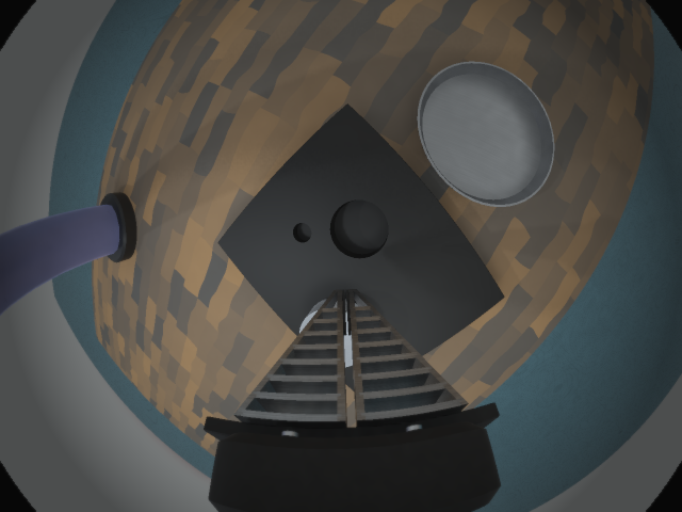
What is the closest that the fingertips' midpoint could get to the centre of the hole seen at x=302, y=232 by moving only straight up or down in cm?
4.5
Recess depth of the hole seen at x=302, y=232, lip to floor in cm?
0.8
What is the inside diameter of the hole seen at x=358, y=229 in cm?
3.9
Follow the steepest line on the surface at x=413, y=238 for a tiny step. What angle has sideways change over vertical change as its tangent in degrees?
90
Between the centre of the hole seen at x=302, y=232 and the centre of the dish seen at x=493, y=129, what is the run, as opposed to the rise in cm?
14.9
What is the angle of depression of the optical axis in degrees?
72
